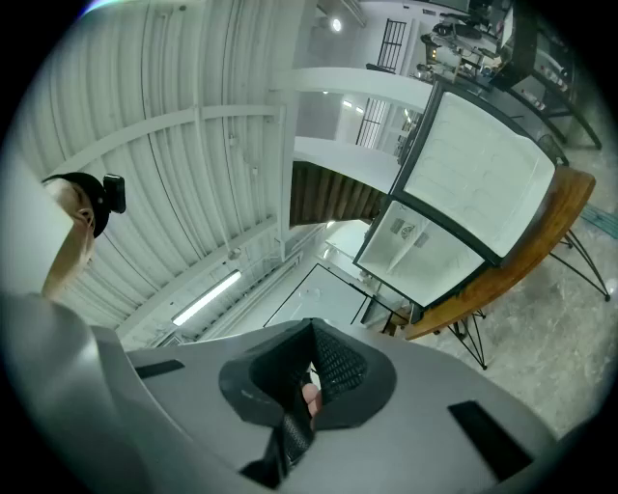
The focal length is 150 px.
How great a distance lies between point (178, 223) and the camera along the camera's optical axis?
1.251 m

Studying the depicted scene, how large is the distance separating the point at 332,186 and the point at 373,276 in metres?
2.409

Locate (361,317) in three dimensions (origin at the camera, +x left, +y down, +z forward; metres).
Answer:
(-1.121, 1.530, 2.818)

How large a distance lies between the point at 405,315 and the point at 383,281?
5.669ft

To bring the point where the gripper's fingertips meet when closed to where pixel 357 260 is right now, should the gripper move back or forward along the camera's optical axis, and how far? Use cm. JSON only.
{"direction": "forward", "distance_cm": 59.1}

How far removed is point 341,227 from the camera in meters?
3.857

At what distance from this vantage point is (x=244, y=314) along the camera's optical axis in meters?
2.821

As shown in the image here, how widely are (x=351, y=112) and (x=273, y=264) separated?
4.148 metres

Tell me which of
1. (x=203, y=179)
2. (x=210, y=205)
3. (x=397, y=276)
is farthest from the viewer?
(x=210, y=205)

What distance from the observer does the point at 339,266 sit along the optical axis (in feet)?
12.285

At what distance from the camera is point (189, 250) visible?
1531 millimetres

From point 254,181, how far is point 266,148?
47.3cm

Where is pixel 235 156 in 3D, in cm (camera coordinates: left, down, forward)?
(83.5, -101.4, 140.0)

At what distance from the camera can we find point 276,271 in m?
3.331

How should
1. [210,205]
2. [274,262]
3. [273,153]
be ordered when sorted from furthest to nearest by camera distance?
[274,262] > [273,153] > [210,205]

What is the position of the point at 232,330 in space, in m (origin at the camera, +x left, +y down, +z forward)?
(1.633, 1.804, 2.649)

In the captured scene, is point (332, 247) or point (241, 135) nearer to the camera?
point (241, 135)

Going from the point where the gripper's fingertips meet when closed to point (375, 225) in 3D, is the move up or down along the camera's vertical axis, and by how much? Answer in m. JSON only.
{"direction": "up", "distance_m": 0.136}

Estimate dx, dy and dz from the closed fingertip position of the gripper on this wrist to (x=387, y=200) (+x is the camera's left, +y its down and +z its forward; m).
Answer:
(-0.286, -0.215, 0.360)

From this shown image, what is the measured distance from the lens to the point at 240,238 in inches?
81.79

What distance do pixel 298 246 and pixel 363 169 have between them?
2331 millimetres

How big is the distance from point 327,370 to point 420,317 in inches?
31.94

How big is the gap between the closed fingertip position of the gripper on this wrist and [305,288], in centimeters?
198.2

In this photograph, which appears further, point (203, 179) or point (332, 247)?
point (332, 247)

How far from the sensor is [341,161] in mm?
1625

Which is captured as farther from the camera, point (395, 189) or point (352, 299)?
point (352, 299)

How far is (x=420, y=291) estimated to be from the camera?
2.034ft
